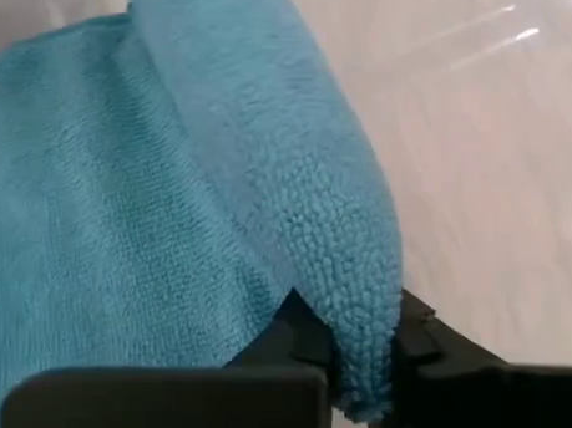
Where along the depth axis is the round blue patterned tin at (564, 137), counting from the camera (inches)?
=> I don't see the round blue patterned tin anywhere in the frame.
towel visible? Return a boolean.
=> true
